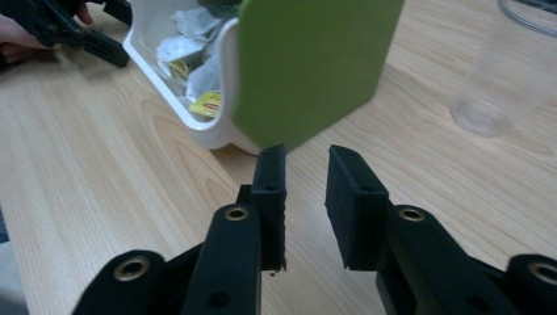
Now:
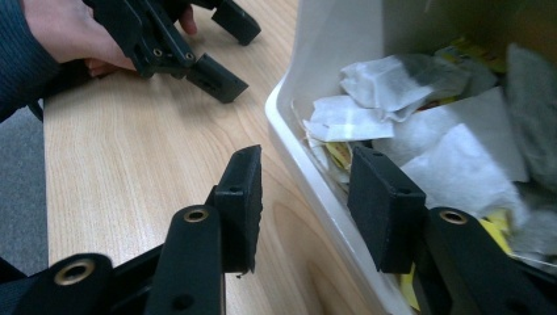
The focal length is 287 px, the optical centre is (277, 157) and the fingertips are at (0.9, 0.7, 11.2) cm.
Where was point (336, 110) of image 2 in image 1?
[172, 43]
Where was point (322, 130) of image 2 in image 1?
[165, 55]
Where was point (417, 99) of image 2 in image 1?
[213, 25]
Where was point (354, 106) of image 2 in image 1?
[183, 39]
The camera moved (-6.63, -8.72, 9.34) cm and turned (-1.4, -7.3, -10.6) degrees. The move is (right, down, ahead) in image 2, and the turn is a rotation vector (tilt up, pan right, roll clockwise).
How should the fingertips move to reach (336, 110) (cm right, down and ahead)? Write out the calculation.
In image 1: (172, 43)
Lens distortion: small
Corrected for the turn = (172, 43) rotated by (1.4, 7.3, 10.6) degrees = (233, 25)
Parallax in x = 233 - 336 = -103 px
Pixels from centre = 233 - 277 = -44 px
Depth = (focal length * move right - pixels from centre * move ahead) / parallax = (287 * (-6.63) - (-44) * 9.34) / (-103) = (-1902.81 - (-410.96)) / (-103) = -1491.85 / (-103) = 14.5 cm
Right of the camera = (x - centre x) * depth / focal length = (336 - 277) * 14.5 / 287 = 3.0 cm
Down from the camera = (y - centre y) * depth / focal length = (110 - 157) * 14.5 / 287 = -2.4 cm
From the fingertips = (right, down, depth) - fingertips = (3.0, -2.4, 14.5) - (0.9, 0.7, 11.2) = (2.1, -3.1, 3.3) cm
Between the fingers? no
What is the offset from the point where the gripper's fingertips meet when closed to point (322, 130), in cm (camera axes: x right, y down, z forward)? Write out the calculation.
In image 1: (165, 55)
Lens distortion: small
Corrected for the turn = (165, 55) rotated by (1.4, 7.3, 10.6) degrees = (225, 36)
Parallax in x = 225 - 322 = -97 px
Pixels from centre = 225 - 277 = -52 px
Depth = (focal length * move right - pixels from centre * move ahead) / parallax = (287 * (-6.63) - (-52) * 9.34) / (-97) = (-1902.81 - (-485.68)) / (-97) = -1417.13 / (-97) = 14.6 cm
Right of the camera = (x - centre x) * depth / focal length = (322 - 277) * 14.6 / 287 = 2.3 cm
Down from the camera = (y - centre y) * depth / focal length = (130 - 157) * 14.6 / 287 = -1.4 cm
From the fingertips = (right, down, depth) - fingertips = (2.3, -1.4, 14.6) - (0.9, 0.7, 11.2) = (1.4, -2.1, 3.4) cm
Between the fingers? no
